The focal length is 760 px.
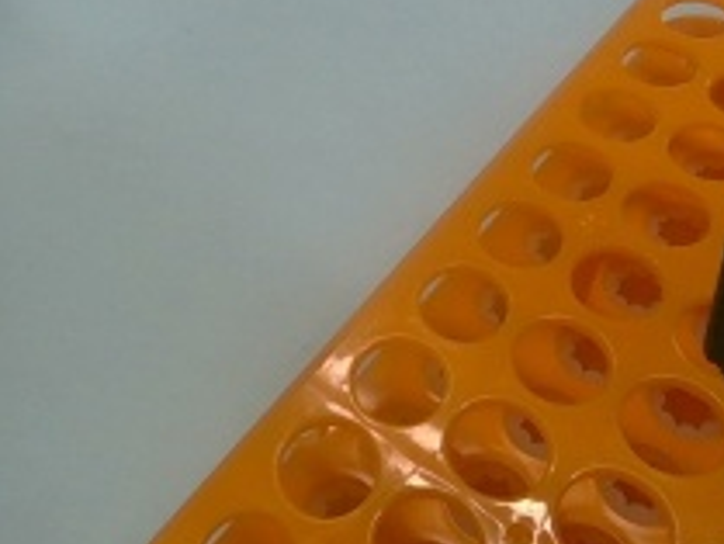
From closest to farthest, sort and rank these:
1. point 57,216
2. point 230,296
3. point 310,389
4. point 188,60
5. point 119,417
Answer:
1. point 310,389
2. point 119,417
3. point 230,296
4. point 57,216
5. point 188,60

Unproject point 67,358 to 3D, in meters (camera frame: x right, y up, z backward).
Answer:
(-0.087, -0.026, -0.218)

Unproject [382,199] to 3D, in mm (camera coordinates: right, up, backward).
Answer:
(6, 24, -243)

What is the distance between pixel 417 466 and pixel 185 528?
0.145 feet

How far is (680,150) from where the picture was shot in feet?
0.604

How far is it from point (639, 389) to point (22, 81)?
0.861 ft

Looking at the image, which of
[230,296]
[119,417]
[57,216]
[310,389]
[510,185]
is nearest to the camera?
[310,389]

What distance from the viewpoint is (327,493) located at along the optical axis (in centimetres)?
14.6

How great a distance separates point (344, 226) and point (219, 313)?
48 mm

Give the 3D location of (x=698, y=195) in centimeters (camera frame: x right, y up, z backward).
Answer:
(7.3, 1.7, -17.2)

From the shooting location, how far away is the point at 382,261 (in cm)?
22.9

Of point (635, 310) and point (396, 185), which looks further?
point (396, 185)

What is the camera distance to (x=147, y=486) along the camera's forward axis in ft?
0.636

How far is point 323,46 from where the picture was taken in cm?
29.1

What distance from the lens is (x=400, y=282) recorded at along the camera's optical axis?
0.544 feet

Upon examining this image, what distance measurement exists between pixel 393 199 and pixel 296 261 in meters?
0.038

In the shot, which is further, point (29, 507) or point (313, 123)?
point (313, 123)

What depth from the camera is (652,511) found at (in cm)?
13.8

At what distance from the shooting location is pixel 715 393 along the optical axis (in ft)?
0.481

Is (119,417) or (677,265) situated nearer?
(677,265)

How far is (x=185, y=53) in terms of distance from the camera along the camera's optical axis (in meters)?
0.296

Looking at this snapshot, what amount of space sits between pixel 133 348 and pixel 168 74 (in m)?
0.124
